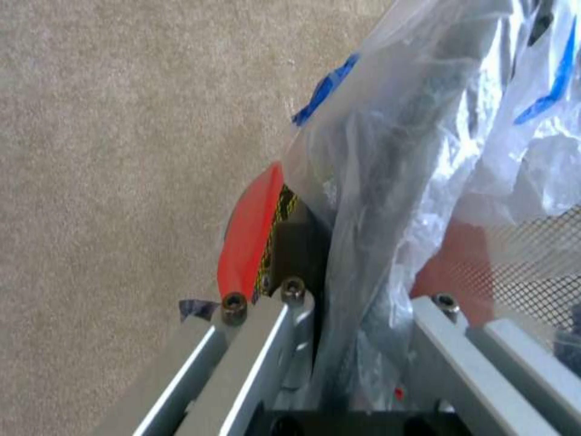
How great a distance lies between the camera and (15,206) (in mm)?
357

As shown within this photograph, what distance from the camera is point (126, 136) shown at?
41.8 centimetres

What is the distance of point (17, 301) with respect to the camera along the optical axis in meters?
0.347

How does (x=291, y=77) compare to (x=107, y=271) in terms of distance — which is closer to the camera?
(x=107, y=271)

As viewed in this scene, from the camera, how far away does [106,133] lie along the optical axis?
1.336ft

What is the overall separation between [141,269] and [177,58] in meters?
0.250

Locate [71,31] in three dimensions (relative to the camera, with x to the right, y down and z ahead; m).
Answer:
(-0.302, -0.193, 0.404)

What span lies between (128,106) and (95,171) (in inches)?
3.28

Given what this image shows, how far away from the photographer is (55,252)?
14.48 inches

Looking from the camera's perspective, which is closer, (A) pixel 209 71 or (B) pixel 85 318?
(B) pixel 85 318

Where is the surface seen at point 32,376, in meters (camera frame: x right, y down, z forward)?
(-0.299, 0.139, 0.340)

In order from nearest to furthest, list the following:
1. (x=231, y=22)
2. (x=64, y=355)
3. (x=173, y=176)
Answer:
(x=64, y=355) < (x=173, y=176) < (x=231, y=22)

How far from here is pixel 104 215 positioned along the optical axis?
394 millimetres

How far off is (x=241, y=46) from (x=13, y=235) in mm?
381

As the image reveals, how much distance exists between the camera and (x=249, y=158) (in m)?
0.492

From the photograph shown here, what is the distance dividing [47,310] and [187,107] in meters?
0.274

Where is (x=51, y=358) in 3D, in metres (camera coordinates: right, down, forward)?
(-0.286, 0.126, 0.351)

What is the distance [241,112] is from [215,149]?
0.070m

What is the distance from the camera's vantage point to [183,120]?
45.4 centimetres

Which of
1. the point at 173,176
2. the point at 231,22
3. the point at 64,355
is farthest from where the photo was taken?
the point at 231,22

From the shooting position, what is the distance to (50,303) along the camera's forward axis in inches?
14.13

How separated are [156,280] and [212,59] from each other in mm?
279
